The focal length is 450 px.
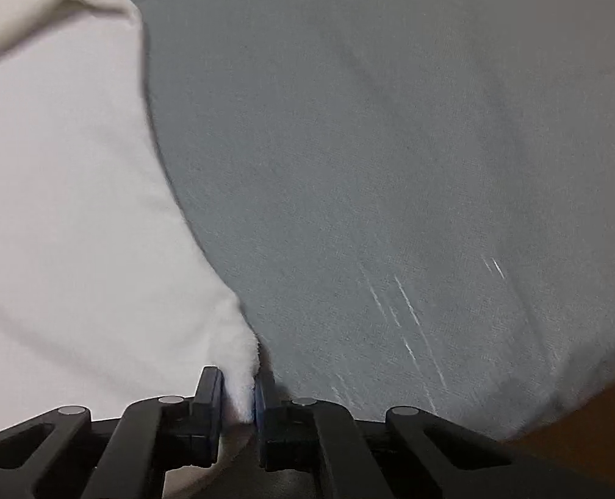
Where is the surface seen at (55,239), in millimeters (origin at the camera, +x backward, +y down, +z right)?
(-204, -6, -125)

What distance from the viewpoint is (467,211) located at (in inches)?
8.52

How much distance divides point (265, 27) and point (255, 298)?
0.185m

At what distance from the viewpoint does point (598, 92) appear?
264 mm

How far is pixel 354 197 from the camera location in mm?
218

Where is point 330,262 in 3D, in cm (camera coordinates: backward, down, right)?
(-20.3, 0.6, 1.0)

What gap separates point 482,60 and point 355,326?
0.651ft

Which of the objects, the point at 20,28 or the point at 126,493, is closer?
the point at 126,493

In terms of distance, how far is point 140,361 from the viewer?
0.587 feet

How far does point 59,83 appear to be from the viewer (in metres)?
0.250

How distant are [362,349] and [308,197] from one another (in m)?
0.076

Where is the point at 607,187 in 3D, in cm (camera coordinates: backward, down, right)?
(-22.9, -3.8, 18.1)

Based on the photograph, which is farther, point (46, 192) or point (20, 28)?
point (20, 28)

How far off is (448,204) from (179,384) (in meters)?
0.150

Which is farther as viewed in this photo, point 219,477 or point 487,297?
point 487,297

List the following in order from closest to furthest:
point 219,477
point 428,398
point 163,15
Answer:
point 219,477 < point 428,398 < point 163,15

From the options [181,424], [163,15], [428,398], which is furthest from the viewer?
[163,15]

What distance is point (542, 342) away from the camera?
0.619 feet

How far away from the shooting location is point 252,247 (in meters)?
0.205

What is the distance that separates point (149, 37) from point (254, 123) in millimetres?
113

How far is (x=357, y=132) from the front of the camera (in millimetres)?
235

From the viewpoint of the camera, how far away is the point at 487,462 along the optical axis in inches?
2.88

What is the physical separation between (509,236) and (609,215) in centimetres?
7.6
